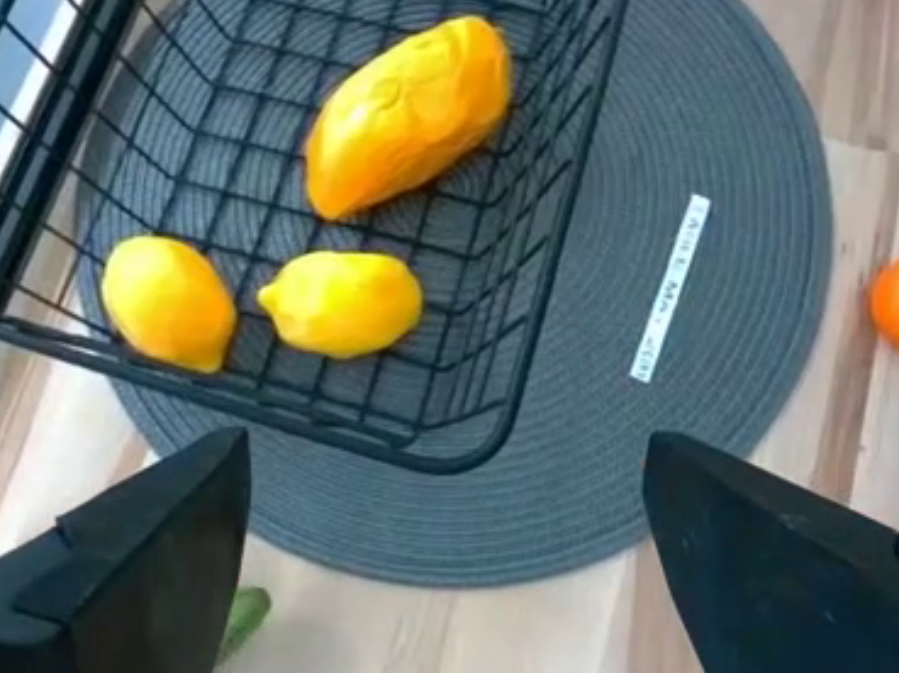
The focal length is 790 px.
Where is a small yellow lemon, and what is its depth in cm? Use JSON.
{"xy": [162, 288], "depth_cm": 34.0}
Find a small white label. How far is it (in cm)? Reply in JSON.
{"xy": [676, 271], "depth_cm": 37.4}
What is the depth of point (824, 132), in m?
0.389
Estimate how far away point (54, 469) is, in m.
0.370
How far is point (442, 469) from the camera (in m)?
0.237
